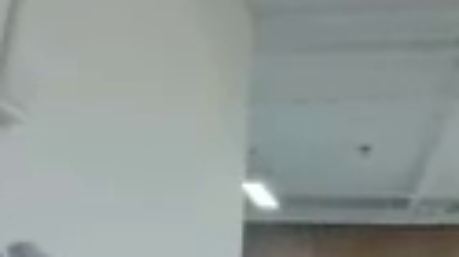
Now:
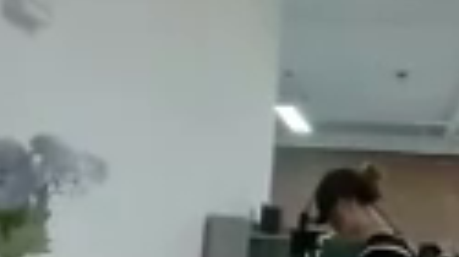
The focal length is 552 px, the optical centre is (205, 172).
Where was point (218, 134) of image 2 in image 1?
[189, 221]
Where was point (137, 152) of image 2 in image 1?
[110, 244]
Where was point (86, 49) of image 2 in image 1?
[59, 143]
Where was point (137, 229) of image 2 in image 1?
out of view
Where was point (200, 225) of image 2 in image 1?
out of view
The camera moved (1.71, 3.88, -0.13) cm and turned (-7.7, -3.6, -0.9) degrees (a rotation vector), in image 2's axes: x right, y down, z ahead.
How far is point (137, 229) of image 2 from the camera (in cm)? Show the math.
In image 1: out of view, so can't triangulate
Depth ≈ 127.8 cm
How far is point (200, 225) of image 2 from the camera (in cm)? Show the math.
In image 1: out of view, so can't triangulate
Depth ≈ 169.0 cm
